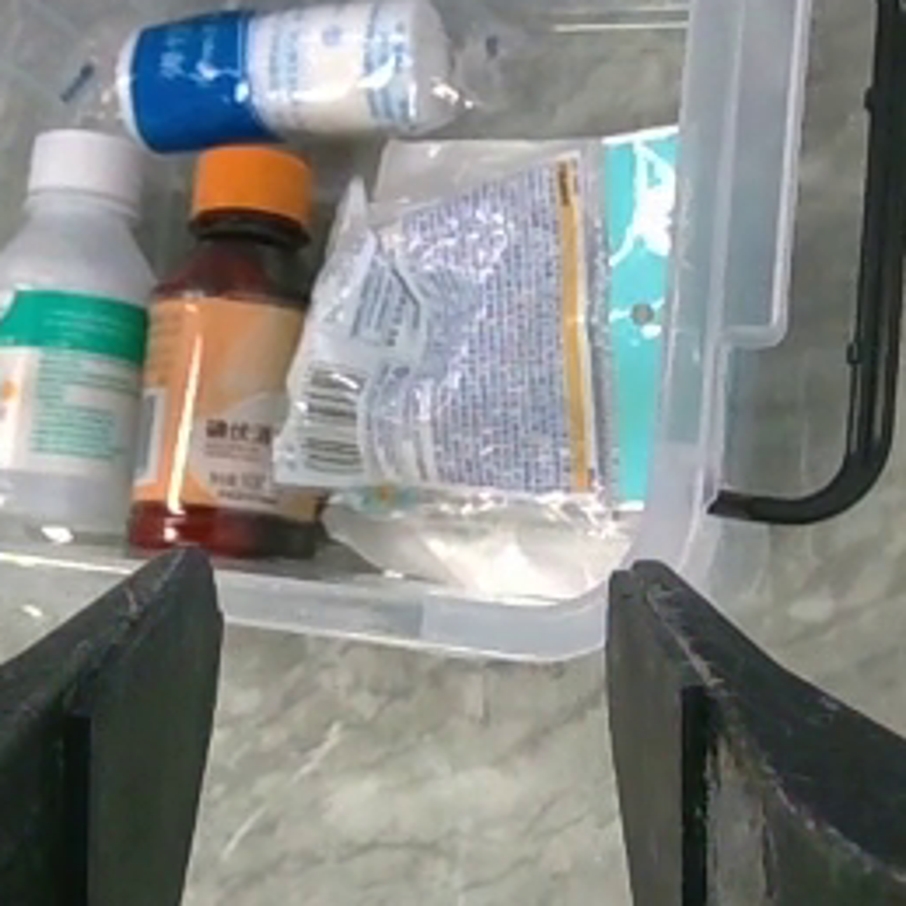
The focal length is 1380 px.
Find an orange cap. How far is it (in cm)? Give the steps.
Position in the image: (239, 176)
Edges: (198, 176), (309, 190)
Size in the image = √((309 − 198)² + (190 − 176)²) = 112 px
Real size ≈ 2.7 cm
Depth = focal length × real size / size in the image = 1380 × 2.7 / 112 = 33.3 cm
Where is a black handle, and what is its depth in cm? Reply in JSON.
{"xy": [876, 341], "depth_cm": 24.4}
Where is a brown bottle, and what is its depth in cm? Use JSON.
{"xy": [232, 309], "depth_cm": 31.7}
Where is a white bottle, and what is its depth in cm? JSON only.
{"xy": [54, 428], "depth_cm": 32.7}
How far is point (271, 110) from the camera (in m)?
0.34
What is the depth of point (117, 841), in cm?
10.8
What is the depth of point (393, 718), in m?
0.34
